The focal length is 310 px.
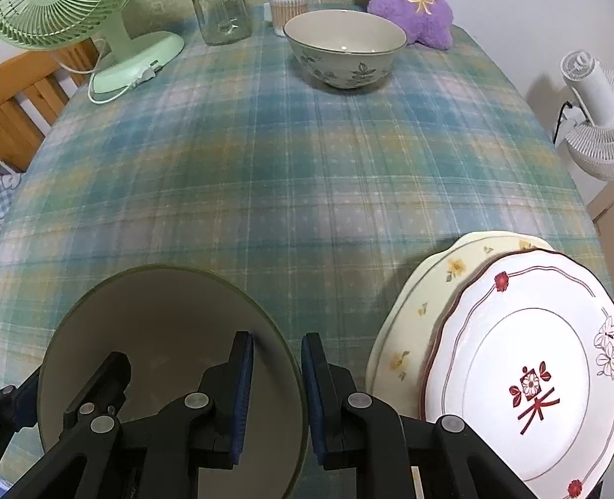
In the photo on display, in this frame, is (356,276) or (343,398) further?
(356,276)

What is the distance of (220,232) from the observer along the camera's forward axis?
22.4 cm

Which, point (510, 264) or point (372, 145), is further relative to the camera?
point (372, 145)

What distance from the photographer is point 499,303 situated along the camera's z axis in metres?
0.15

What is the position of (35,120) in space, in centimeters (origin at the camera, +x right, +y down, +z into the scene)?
(-69.8, -36.0, 51.2)

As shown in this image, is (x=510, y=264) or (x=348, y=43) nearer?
(x=510, y=264)

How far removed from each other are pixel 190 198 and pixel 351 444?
0.22 meters

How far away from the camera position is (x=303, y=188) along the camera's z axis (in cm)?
24.0

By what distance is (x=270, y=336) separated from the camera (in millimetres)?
106

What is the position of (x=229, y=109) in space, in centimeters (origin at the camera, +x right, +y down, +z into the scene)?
(-7.8, -14.8, 29.1)

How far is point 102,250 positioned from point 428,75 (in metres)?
0.41

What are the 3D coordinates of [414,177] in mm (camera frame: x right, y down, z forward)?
(92, -61, 244)

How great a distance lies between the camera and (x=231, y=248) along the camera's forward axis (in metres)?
0.22

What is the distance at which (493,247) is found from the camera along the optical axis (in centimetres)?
16.9

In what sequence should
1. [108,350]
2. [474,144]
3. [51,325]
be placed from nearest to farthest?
[108,350] → [51,325] → [474,144]

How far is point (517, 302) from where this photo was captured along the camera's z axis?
0.16m

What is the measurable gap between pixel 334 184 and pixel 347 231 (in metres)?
0.04

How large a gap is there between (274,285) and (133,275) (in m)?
0.10

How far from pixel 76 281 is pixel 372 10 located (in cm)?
50.4

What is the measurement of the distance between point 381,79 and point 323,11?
4.21 inches

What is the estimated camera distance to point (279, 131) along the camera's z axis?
0.889ft

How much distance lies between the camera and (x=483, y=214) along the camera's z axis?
0.745ft

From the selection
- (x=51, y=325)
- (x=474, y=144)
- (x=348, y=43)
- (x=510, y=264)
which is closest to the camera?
(x=510, y=264)
